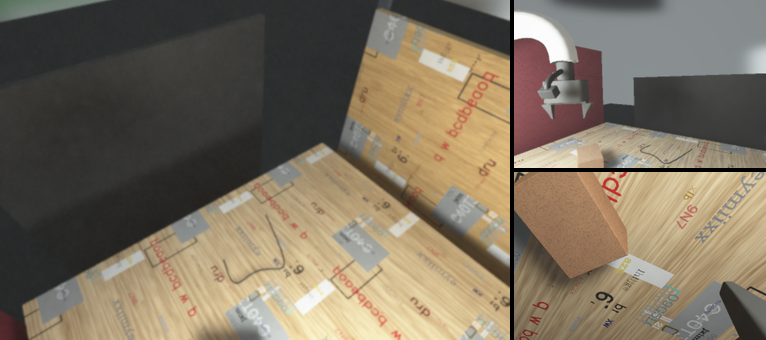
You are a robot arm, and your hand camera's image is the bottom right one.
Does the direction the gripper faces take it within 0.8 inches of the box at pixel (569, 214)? no
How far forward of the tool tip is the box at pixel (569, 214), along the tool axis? ~11.6 centimeters
